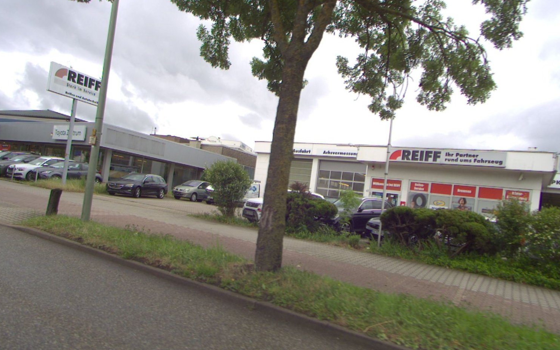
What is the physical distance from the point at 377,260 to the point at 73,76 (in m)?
18.8

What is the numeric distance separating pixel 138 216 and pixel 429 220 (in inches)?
360

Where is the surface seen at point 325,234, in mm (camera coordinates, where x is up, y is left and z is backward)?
(-2004, -1599, -12803)

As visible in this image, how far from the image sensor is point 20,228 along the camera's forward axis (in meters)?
7.92

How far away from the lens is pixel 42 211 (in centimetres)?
1054

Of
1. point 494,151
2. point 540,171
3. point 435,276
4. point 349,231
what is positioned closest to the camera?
point 435,276

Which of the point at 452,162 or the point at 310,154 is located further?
the point at 310,154

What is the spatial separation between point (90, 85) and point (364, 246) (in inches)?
691

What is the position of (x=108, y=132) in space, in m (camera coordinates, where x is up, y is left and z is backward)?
(2.83, 11.79, -25.64)

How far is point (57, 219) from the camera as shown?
8.80 m

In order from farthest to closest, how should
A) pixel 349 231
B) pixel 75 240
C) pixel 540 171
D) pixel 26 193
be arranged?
pixel 540 171, pixel 26 193, pixel 349 231, pixel 75 240

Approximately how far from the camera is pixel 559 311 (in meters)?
6.34

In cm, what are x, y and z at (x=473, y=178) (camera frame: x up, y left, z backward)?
(-22, -1043, -1997)

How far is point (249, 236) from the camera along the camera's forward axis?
11060mm

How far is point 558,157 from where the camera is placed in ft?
57.2

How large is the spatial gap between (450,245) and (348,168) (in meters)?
17.6

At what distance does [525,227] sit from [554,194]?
17.7m

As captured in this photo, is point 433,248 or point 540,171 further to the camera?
point 540,171

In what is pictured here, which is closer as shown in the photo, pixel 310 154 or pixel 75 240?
pixel 75 240

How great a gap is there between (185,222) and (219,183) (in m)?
2.18

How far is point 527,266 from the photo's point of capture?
30.9ft

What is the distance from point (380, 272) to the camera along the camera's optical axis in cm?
787

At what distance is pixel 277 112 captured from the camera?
5674 mm
